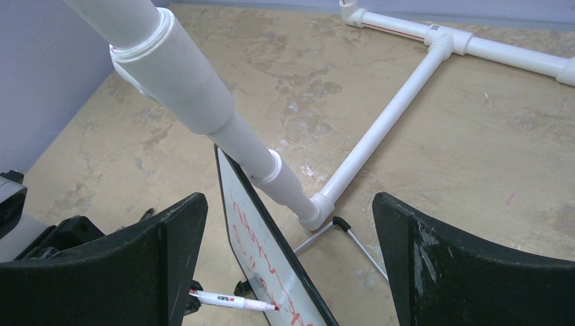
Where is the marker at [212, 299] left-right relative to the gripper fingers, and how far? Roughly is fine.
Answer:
7 cm to the left
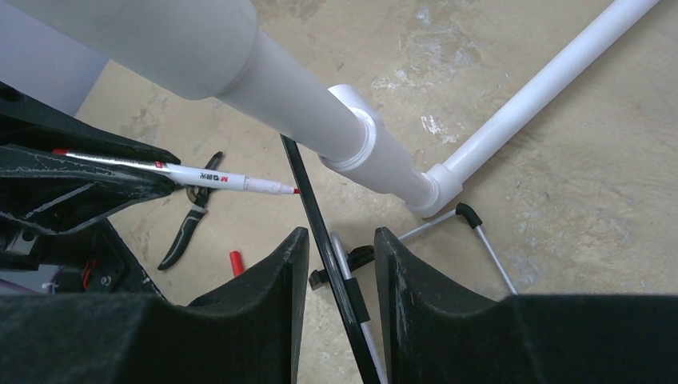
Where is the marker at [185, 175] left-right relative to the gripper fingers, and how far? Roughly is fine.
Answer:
9 cm to the left
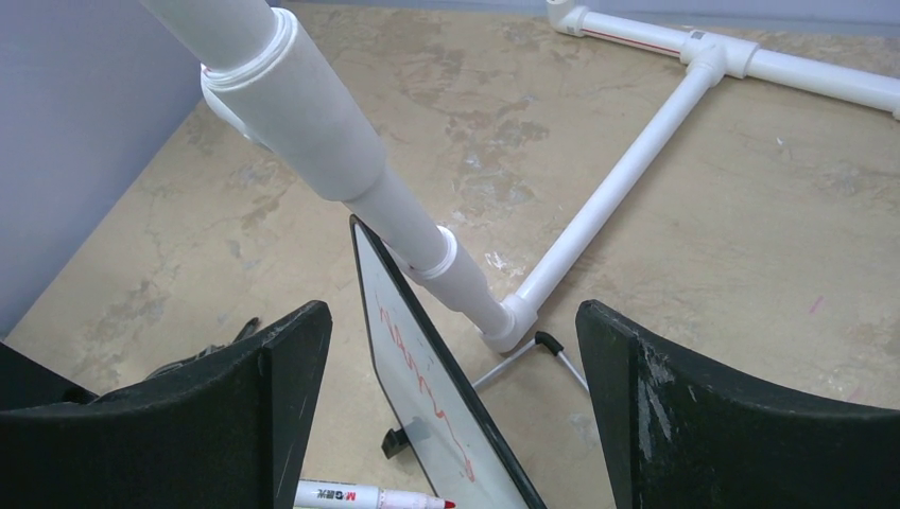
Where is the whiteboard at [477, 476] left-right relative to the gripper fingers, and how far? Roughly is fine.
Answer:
1 cm to the right
